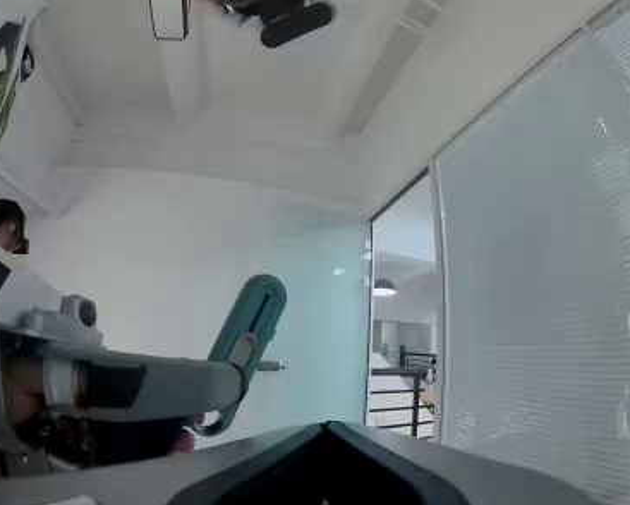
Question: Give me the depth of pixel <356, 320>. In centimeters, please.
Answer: 212.5 centimeters

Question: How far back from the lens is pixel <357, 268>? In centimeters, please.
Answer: 228.1 centimeters

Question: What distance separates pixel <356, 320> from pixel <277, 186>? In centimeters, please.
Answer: 140.6 centimeters

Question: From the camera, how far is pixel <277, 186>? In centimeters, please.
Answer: 241.1 centimeters

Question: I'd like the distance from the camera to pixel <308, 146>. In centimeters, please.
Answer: 265.9 centimeters

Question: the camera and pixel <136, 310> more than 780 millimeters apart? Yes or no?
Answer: yes

